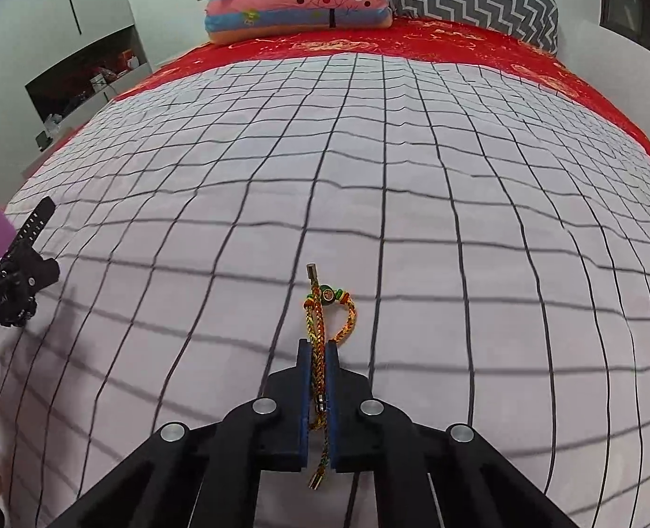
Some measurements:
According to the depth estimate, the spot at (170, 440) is 5.4 cm from the camera.
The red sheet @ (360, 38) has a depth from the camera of 61.2 cm.
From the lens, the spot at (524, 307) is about 12.6 cm away.
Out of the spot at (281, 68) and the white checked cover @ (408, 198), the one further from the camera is the spot at (281, 68).
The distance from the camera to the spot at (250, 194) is 19.2 cm.
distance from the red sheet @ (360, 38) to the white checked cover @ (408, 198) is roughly 72.4 cm
